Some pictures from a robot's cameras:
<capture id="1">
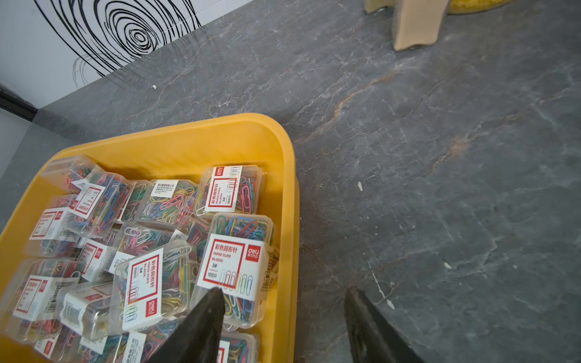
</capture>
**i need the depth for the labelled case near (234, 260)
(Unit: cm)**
14.6 centimeters

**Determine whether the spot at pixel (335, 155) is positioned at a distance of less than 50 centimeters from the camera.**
yes

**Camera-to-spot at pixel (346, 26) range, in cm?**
27.1 centimeters

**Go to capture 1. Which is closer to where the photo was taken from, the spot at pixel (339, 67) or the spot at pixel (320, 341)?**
the spot at pixel (320, 341)

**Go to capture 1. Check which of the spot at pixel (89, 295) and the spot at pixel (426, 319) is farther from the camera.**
the spot at pixel (89, 295)

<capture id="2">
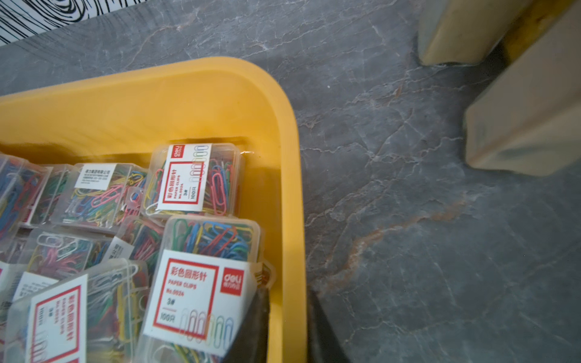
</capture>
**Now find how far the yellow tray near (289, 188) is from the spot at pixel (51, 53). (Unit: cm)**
42.1 centimeters

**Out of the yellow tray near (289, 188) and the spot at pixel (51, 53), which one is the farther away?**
the spot at pixel (51, 53)

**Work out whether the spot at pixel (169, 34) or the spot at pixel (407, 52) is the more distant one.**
the spot at pixel (169, 34)

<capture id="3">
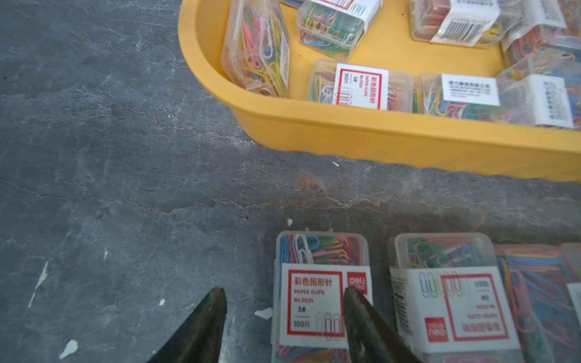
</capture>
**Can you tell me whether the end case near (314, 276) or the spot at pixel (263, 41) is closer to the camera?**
the end case near (314, 276)

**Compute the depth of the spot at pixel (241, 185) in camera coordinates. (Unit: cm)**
14.8 centimeters

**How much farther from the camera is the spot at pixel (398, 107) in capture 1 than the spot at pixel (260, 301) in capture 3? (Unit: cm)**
7.6 centimeters

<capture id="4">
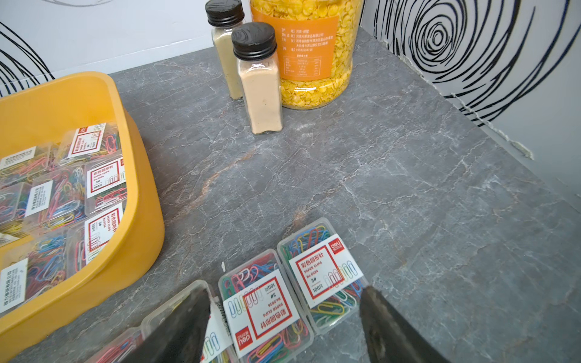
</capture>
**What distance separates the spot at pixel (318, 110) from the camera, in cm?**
28.7 centimeters

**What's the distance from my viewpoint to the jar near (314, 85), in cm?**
25.3 centimeters

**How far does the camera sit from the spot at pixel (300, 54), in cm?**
22.4 centimeters

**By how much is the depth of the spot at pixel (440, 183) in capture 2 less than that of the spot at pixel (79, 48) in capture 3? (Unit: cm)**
5.1 centimeters

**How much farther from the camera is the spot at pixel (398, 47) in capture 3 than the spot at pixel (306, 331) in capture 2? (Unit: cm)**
11.0 centimeters

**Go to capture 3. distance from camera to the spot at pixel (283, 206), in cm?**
14.4 centimeters

